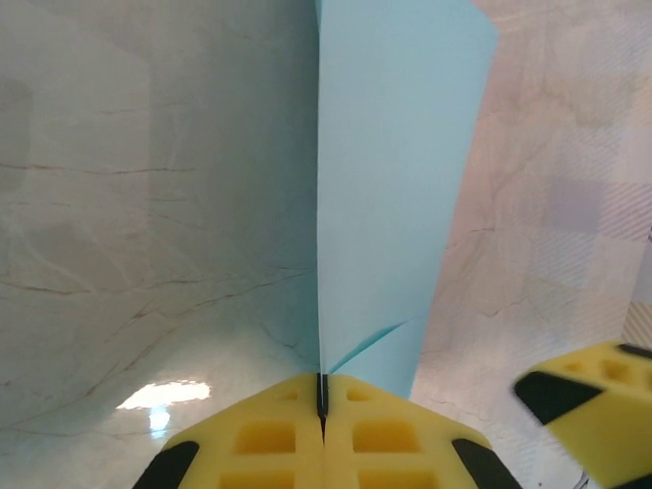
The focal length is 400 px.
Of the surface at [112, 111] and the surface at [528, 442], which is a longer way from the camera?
surface at [528, 442]
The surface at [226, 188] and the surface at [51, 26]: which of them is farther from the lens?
surface at [226, 188]
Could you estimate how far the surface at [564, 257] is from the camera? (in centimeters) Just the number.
29.6
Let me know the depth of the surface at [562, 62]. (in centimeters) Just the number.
22.2
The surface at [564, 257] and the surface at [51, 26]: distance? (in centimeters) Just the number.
32.7
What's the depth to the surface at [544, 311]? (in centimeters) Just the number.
28.8
